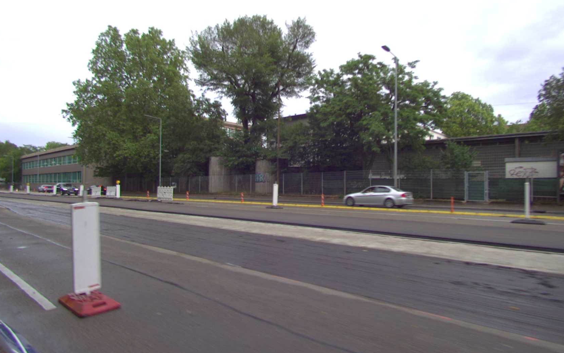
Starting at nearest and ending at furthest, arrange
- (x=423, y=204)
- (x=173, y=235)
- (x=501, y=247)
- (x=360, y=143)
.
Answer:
(x=501, y=247) < (x=173, y=235) < (x=423, y=204) < (x=360, y=143)

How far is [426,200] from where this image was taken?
2029 centimetres

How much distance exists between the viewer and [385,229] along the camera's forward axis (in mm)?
9638

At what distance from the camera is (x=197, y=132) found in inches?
2281

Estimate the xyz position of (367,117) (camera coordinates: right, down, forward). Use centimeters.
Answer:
(688, -463, 2704)

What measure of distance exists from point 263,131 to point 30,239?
32039mm

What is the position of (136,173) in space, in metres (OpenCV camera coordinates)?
(-23.67, -0.48, 55.23)

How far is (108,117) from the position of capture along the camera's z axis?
178ft

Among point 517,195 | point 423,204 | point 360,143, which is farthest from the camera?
point 360,143

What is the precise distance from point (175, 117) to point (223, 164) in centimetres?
1553

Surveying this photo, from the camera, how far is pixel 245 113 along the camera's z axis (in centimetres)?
4390

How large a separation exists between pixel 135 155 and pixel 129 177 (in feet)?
49.7

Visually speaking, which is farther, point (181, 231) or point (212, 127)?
point (212, 127)

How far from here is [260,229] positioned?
11.2 metres

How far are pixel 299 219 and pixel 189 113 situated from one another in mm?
39133

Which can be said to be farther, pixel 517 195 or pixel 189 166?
pixel 189 166

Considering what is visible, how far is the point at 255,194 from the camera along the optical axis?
130 ft

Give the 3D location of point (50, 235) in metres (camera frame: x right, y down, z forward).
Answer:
(-7.41, 1.83, 10.92)

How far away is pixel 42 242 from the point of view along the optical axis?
9.41 metres

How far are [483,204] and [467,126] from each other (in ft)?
139

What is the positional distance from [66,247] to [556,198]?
25.3 m

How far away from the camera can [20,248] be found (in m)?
8.62

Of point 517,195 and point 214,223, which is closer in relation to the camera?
point 214,223
